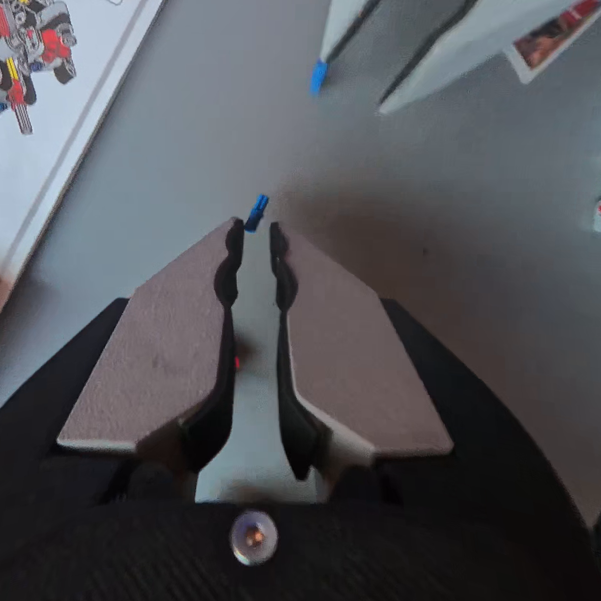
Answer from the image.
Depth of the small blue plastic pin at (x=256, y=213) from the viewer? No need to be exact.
Approximately 15 cm
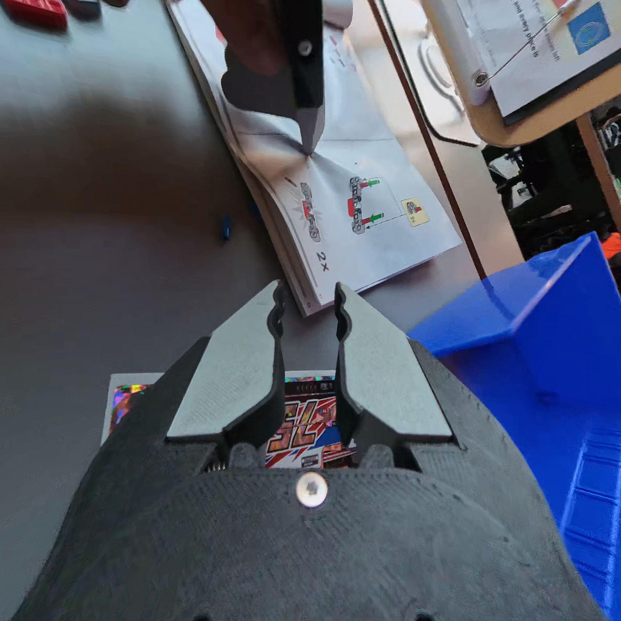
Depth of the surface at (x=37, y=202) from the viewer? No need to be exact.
Approximately 12 cm
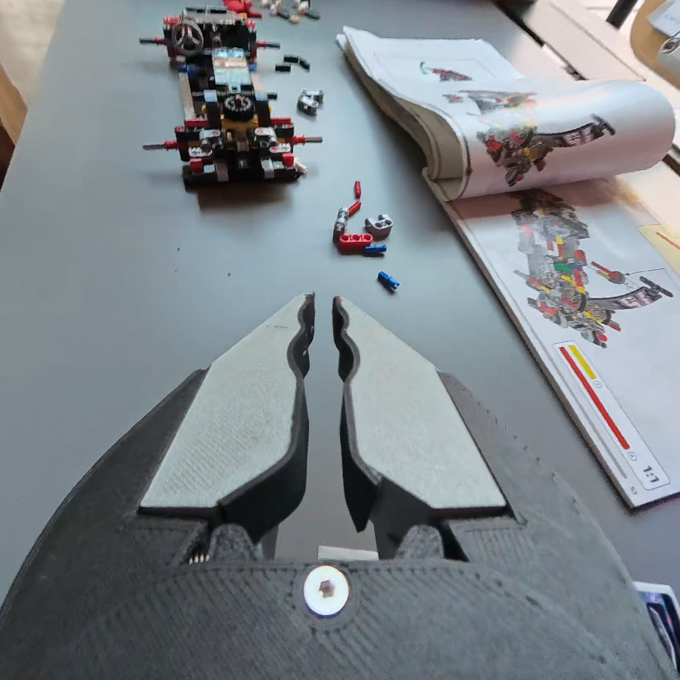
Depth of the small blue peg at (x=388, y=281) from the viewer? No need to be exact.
Approximately 24 cm
